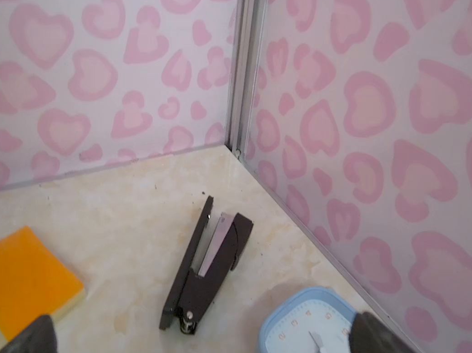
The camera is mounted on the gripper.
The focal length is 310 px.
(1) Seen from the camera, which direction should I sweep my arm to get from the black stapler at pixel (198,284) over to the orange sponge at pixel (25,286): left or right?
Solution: left
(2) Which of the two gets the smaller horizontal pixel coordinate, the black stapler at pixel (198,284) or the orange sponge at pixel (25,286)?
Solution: the orange sponge
